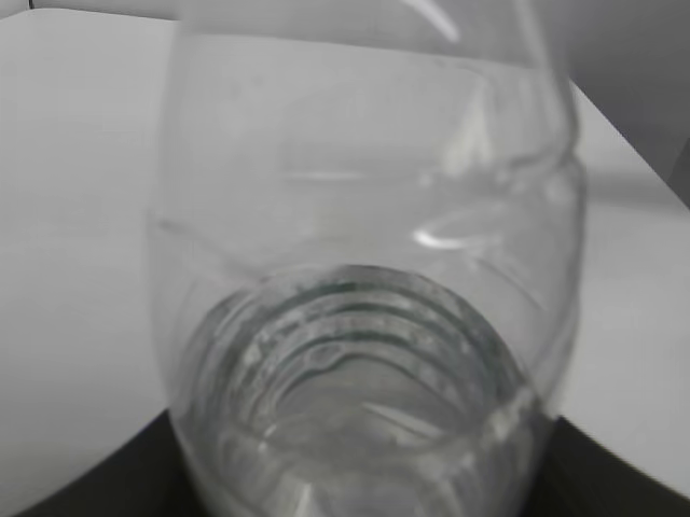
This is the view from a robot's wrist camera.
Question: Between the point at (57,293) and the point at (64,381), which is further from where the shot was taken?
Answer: The point at (57,293)

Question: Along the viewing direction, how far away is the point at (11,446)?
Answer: Roughly 5.9 in

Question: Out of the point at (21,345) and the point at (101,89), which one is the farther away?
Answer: The point at (101,89)

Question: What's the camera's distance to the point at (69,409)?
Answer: Roughly 6.4 in

